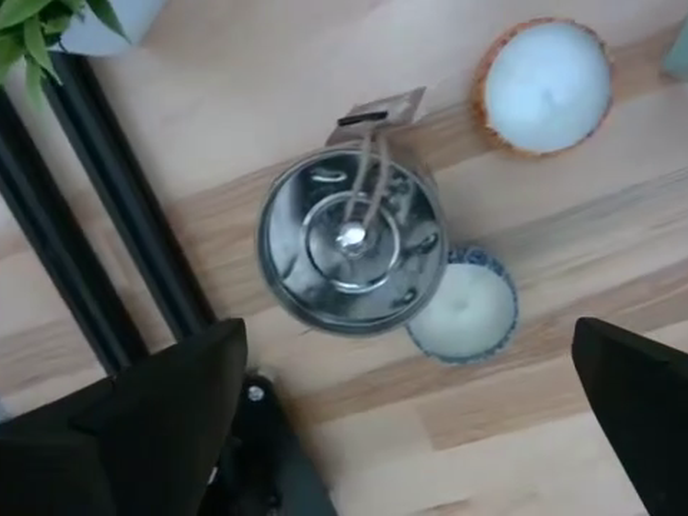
Compare the point at (x=584, y=268) with the point at (x=541, y=476): which one is closer to the camera?
Answer: The point at (x=584, y=268).
The point at (x=558, y=465) vs the orange holder at (x=545, y=86): how much deeper into the scene is the first? Don't use digits.
Answer: Ten centimetres.
Say the depth of the blue holder at (x=462, y=310). Don't use digits.
Answer: Twenty-five centimetres.
I need to know which of the point at (x=211, y=374) and the point at (x=337, y=462) is farther from the camera.
Answer: The point at (x=337, y=462).
